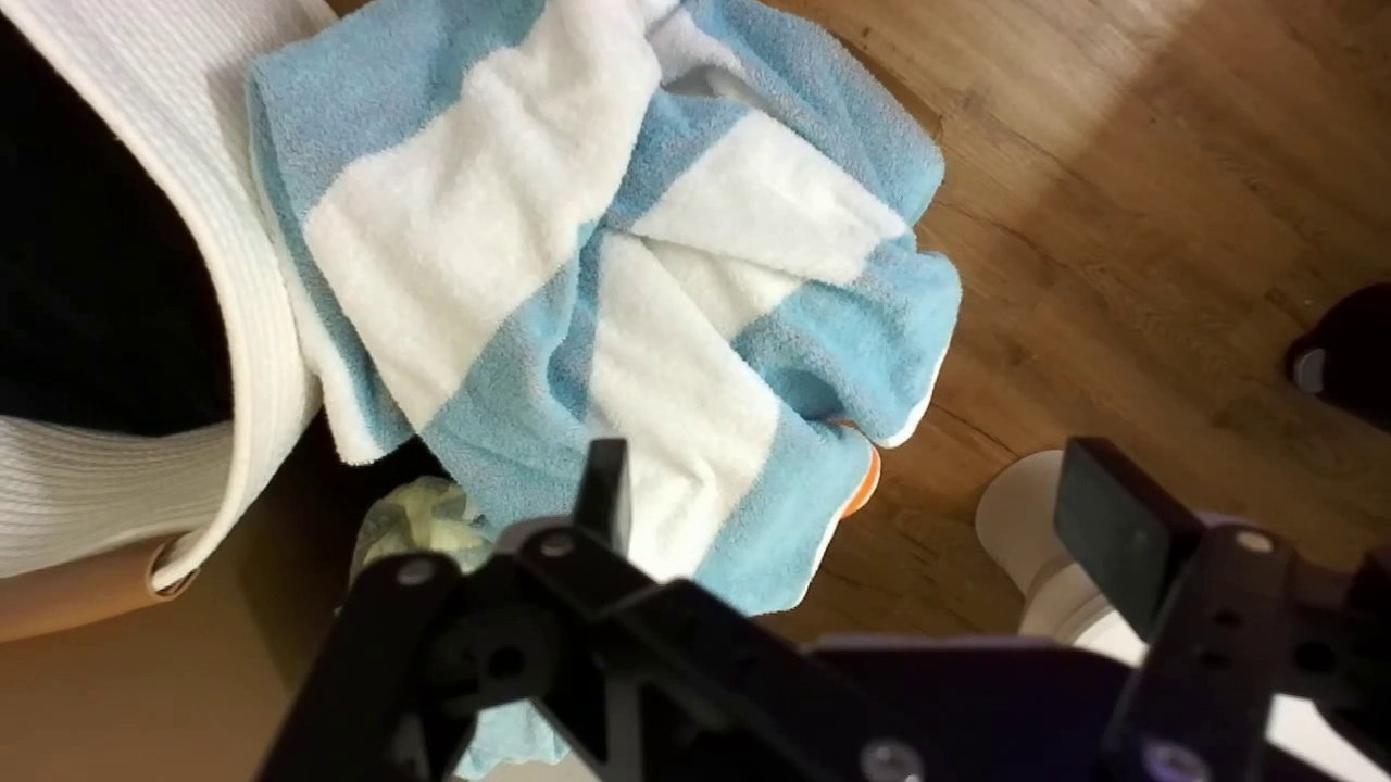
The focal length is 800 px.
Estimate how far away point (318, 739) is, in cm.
8.0
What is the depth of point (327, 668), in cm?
9.0
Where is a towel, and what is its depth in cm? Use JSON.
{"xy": [596, 188], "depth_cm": 36.2}
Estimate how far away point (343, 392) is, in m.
0.43
